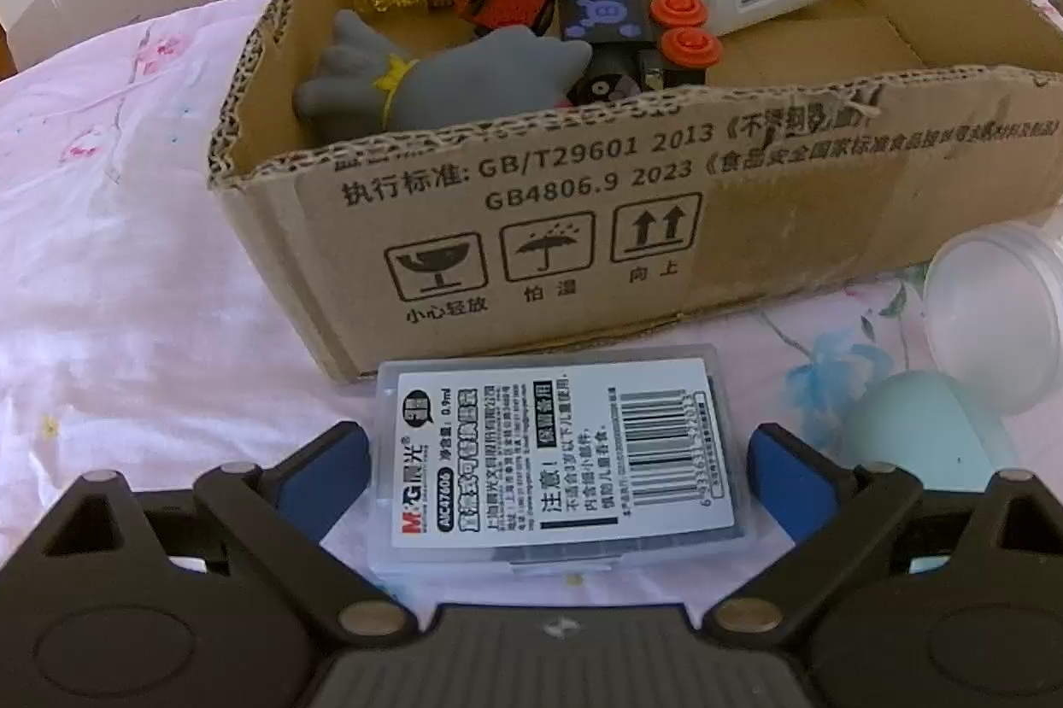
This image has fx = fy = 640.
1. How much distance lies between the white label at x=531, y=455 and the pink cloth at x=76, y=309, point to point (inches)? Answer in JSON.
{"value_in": 7}
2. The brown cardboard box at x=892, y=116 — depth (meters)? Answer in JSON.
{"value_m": 0.13}
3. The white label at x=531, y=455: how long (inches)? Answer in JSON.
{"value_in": 3}
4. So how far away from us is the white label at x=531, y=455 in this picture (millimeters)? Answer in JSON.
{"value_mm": 137}
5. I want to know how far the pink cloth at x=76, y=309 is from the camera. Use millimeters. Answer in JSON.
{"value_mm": 172}
